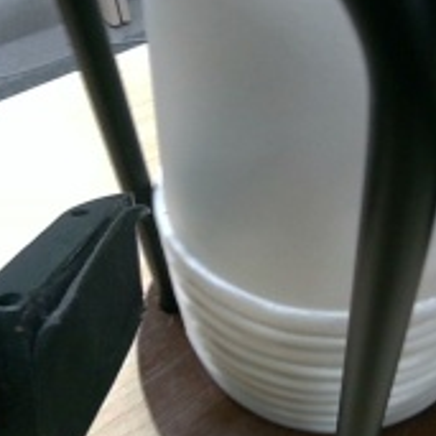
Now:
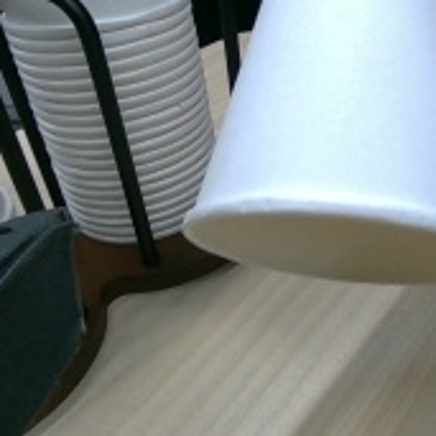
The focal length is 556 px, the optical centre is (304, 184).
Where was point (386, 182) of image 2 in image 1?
out of view
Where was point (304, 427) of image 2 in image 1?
out of view
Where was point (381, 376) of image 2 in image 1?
out of view
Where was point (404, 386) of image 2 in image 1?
out of view
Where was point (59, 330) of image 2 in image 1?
on the gripper
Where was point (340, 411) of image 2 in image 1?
out of view
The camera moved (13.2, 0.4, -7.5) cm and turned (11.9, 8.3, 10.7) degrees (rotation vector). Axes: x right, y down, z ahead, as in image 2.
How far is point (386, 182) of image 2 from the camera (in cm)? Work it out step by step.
Match in image 1: out of view, so can't triangulate
Depth by eye ≈ 10.6 cm
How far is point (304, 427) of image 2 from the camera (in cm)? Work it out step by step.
Match in image 1: out of view, so can't triangulate
Depth by eye ≈ 18.1 cm
